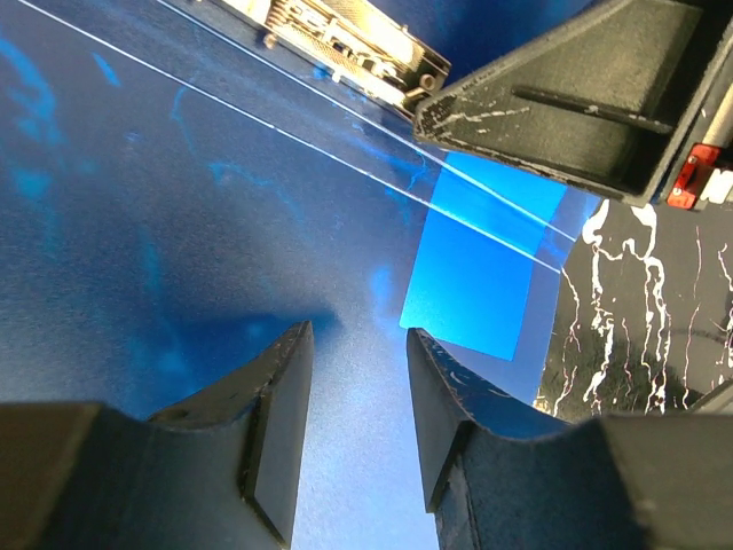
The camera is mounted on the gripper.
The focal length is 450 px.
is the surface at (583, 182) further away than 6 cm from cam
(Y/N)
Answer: Y.
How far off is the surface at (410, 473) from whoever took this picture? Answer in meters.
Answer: The camera is 0.220 m from the surface at (410, 473).
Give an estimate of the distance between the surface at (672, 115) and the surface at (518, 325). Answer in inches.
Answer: They're about 4.9 in apart.
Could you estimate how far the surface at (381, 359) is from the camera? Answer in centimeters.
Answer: Maybe 19.7 cm.
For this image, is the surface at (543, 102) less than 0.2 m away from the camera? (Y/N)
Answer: Y.
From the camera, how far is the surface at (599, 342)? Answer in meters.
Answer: About 0.271 m from the camera.
